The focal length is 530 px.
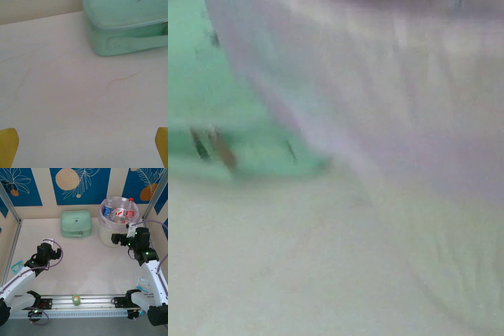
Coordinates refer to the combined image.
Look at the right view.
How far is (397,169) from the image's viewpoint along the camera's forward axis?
0.157 metres

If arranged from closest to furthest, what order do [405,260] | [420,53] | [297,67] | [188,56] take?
[420,53] → [297,67] → [405,260] → [188,56]

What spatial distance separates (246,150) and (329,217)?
0.091m

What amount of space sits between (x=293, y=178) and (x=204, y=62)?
13.4 centimetres

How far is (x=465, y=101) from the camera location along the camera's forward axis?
130mm

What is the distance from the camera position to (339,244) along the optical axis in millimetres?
439

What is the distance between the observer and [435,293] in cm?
37.5

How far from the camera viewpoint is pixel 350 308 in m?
0.405

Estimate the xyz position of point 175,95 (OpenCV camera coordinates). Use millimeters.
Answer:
(-142, -64, 471)

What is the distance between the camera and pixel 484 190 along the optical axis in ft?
0.495

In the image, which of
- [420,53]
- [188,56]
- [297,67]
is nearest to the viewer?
[420,53]

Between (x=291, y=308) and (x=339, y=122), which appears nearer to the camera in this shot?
(x=339, y=122)

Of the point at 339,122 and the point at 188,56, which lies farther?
the point at 188,56

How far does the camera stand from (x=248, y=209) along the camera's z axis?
485mm

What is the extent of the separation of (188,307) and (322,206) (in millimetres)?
139

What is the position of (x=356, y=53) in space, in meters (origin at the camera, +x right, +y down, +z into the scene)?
(0.005, -0.030, 0.135)

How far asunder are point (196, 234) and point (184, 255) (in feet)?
0.068

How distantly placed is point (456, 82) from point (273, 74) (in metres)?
0.065

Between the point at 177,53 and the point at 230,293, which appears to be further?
the point at 177,53

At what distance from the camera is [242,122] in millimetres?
426

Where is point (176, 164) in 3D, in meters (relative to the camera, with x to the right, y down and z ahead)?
(-0.144, -0.004, 0.485)

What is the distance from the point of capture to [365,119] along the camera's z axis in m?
0.149
